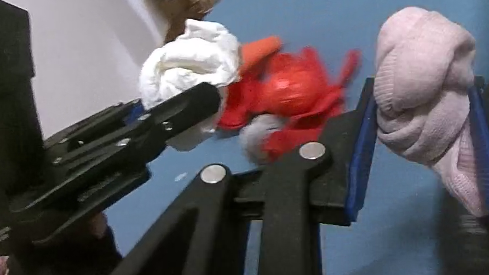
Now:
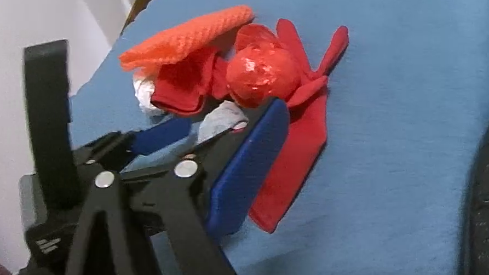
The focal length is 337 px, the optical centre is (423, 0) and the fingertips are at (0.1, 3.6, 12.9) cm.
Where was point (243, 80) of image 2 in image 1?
[277, 96]
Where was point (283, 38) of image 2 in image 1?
[307, 61]
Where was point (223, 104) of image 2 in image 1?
[259, 117]
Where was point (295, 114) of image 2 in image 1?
[317, 121]
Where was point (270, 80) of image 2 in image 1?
[298, 94]
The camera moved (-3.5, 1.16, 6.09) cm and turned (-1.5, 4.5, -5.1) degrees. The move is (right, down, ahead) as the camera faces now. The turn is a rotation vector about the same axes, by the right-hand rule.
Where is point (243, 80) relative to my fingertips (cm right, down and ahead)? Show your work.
In image 1: (277, 96)
Lens distortion: too large to triangulate
Depth by eye ≈ 20.3 cm
Right of the camera ≈ -12.4 cm
Down from the camera ≈ 5.5 cm
From the fingertips = (right, down, depth) - fingertips = (-12.4, 5.5, 20.3) - (0.1, 3.6, 12.9) = (-12.5, 1.9, 7.4) cm
Between the fingers? no
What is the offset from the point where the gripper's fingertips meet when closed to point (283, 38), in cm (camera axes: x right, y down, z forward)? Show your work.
In image 1: (307, 61)
Lens distortion: too large to triangulate
Depth by eye ≈ 27.5 cm
Right of the camera ≈ -12.3 cm
Down from the camera ≈ 3.3 cm
From the fingertips = (right, down, depth) - fingertips = (-12.3, 3.3, 27.5) - (0.1, 3.6, 12.9) = (-12.4, -0.3, 14.6) cm
Between the fingers? no
